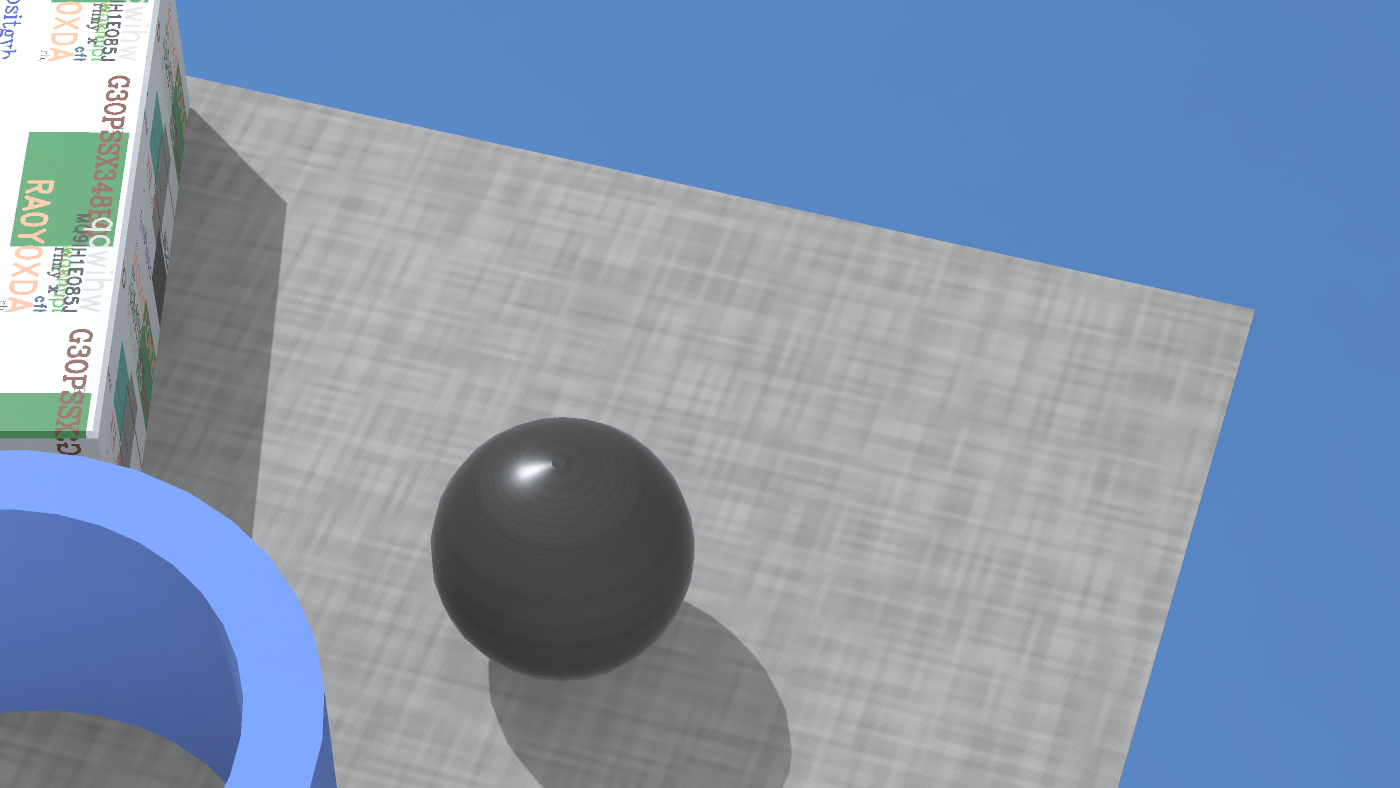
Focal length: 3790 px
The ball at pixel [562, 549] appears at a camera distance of 55.3 centimeters.
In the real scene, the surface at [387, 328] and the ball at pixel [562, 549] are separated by 9.0 centimeters, point to point.
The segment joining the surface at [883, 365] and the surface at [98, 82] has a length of 13.6 centimeters.
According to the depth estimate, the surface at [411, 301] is 63.4 centimeters from the camera.
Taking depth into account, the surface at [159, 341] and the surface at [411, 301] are 4.2 centimeters apart.
